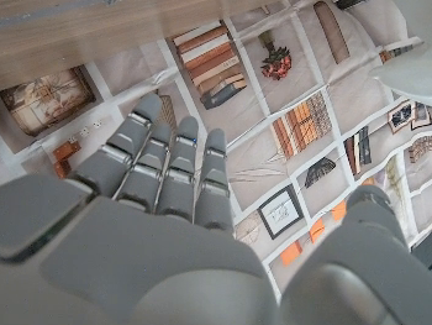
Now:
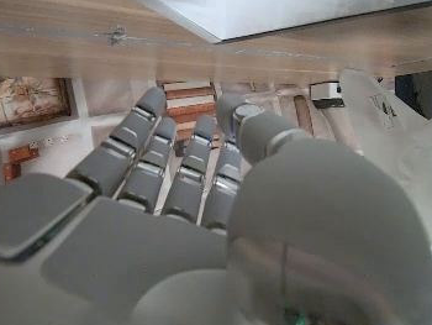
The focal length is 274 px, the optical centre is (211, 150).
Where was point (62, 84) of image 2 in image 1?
[78, 73]
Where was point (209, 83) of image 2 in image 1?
[219, 22]
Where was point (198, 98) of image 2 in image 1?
[211, 42]
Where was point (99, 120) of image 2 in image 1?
[123, 96]
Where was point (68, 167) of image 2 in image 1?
hidden
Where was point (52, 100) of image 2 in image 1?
[74, 92]
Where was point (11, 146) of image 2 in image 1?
[54, 146]
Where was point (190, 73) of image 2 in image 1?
[197, 15]
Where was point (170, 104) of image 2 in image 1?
[186, 58]
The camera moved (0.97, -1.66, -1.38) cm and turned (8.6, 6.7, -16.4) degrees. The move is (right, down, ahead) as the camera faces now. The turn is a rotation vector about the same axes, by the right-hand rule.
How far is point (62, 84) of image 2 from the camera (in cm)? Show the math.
Same point in image 1: (78, 73)
Lens distortion: small, but non-square pixels can throw off triangulation
Depth ≈ 51.4 cm
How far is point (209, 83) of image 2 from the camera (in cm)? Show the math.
Same point in image 1: (219, 22)
Lens distortion: small, but non-square pixels can throw off triangulation
Depth ≈ 67.4 cm
